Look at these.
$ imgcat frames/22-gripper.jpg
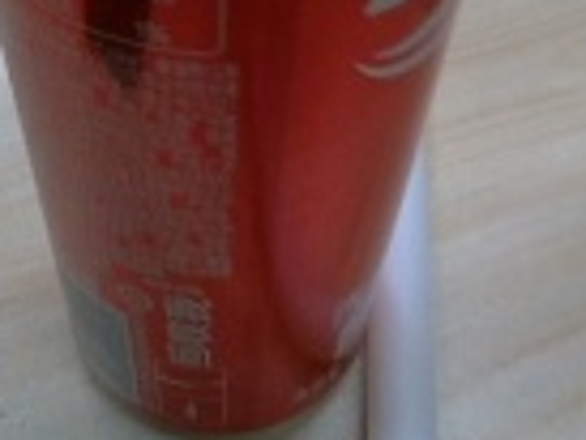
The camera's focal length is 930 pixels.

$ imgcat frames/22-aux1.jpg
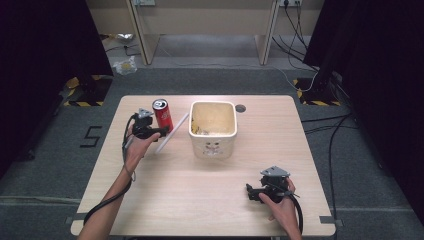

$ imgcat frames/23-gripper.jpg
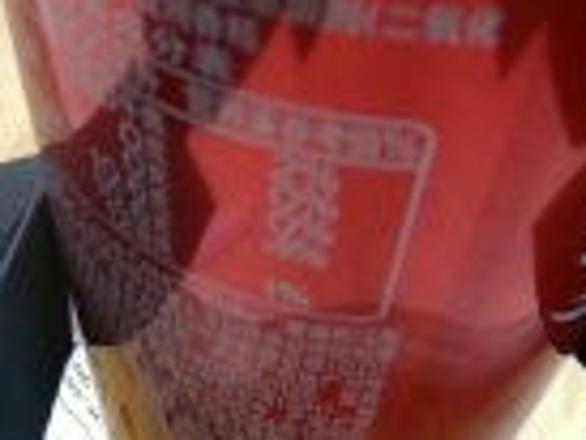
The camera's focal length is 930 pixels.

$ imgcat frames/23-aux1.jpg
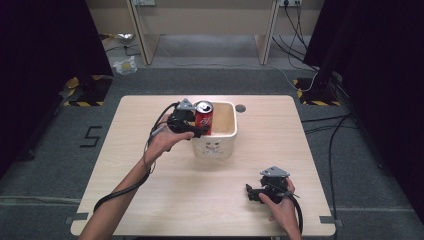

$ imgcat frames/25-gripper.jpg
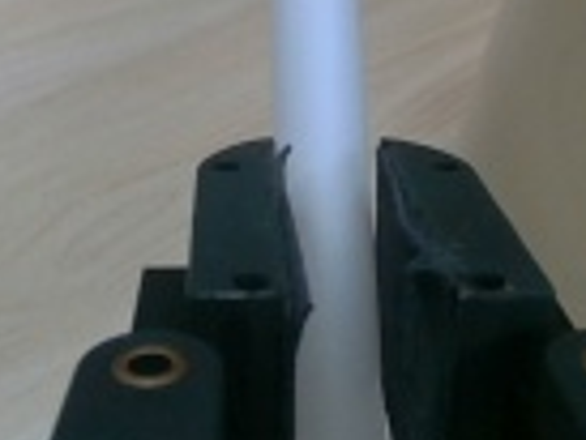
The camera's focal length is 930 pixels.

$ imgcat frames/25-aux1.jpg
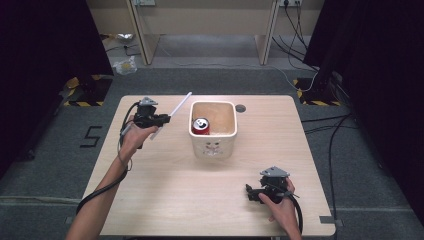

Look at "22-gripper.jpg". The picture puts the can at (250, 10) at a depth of 0.08m.
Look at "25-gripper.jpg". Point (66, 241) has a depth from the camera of 0.24m.
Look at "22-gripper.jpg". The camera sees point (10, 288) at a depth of 0.18m.
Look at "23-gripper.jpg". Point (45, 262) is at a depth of 0.09m.
